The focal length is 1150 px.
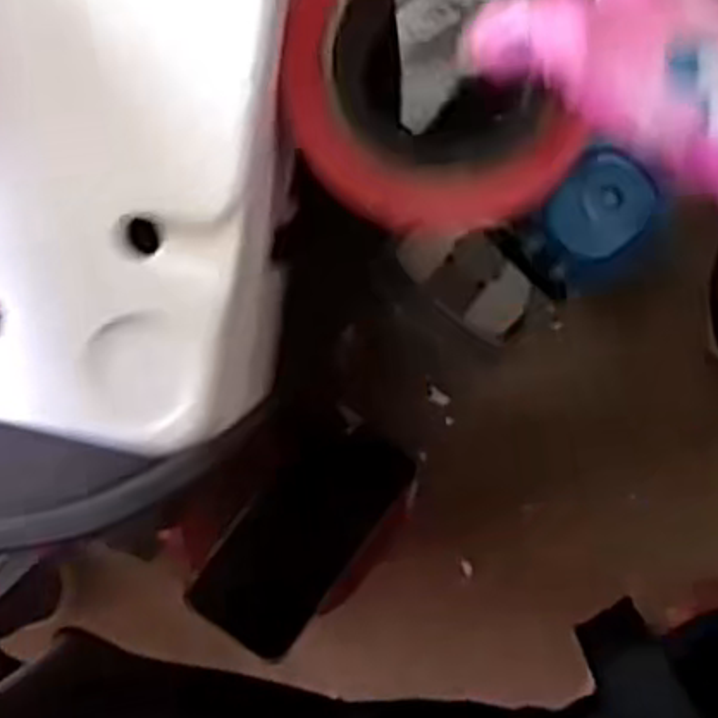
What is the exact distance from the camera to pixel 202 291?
385 millimetres

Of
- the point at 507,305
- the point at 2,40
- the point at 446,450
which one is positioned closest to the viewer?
the point at 2,40

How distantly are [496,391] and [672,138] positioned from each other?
0.474 m

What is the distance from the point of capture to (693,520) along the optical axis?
0.789 m

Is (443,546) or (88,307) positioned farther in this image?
(443,546)

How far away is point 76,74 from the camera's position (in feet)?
1.237

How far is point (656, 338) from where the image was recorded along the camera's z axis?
2.541 feet

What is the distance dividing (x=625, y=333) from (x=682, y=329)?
0.038 metres

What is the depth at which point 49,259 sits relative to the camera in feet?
1.280

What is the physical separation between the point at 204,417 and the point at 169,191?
7.8cm

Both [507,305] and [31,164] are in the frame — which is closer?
[31,164]

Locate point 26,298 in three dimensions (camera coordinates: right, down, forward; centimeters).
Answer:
(-11.4, -2.1, 39.5)

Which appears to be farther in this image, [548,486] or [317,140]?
[548,486]

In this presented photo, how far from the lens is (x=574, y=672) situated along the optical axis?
81.6 cm

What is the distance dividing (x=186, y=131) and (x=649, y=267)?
46.1cm

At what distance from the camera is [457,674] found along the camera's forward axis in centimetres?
82.2

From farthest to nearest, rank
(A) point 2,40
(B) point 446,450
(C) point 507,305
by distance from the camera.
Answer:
(B) point 446,450 > (C) point 507,305 > (A) point 2,40

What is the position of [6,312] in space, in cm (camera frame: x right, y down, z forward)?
(-12.2, -1.6, 39.8)

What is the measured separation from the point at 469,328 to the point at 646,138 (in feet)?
0.907

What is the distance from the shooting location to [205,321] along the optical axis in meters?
0.387

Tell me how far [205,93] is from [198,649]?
598 millimetres

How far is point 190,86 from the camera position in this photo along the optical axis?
371 millimetres

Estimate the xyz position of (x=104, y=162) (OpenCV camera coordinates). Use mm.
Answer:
(-86, -66, 382)
